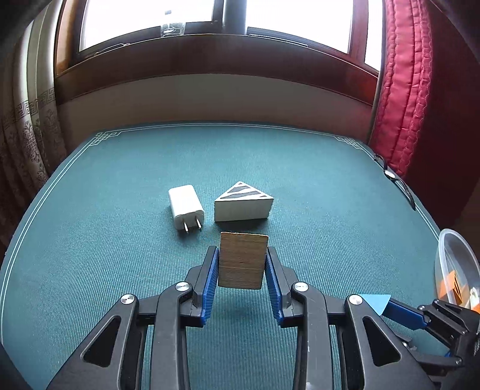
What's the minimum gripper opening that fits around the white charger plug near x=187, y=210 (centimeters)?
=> 2.9 centimeters
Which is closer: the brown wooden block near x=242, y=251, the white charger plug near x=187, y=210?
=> The brown wooden block
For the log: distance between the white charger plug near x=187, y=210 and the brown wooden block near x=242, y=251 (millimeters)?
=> 79 millimeters
